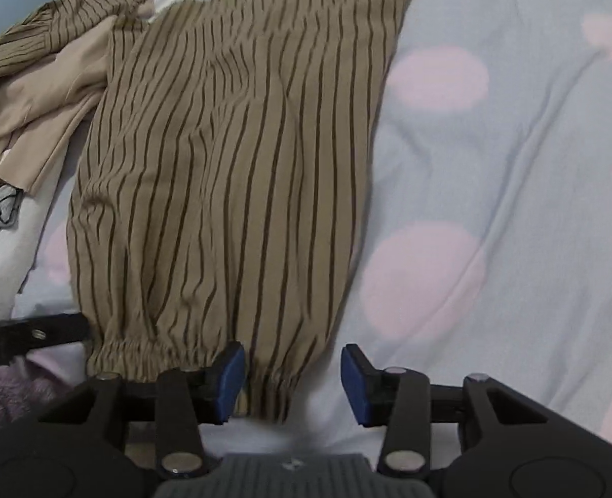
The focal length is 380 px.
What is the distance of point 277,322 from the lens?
0.19 metres

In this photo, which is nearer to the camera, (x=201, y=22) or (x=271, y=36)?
(x=271, y=36)

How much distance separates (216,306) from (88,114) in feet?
1.06

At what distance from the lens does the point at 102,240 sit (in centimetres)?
23.7

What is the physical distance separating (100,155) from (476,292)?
0.967 ft

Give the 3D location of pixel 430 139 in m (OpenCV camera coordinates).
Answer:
(0.078, -0.069, 0.225)

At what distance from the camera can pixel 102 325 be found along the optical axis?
0.23m

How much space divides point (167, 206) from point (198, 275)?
57mm

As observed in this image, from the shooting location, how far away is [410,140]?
0.755 feet

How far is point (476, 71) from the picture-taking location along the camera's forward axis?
23.4cm

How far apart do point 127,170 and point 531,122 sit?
0.897 ft

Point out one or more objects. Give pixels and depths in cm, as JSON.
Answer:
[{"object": "dotted bedsheet", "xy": [529, 173], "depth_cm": 19.6}, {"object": "gathered elastic waistband", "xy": [139, 348], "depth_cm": 22.0}]

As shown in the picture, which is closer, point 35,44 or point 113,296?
point 113,296

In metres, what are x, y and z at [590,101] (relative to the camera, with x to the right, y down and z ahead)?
(0.198, -0.104, 0.196)

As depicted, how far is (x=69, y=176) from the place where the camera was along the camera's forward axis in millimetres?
358

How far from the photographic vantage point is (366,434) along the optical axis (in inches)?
7.05

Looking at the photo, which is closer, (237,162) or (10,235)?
(237,162)

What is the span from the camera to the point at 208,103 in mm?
287
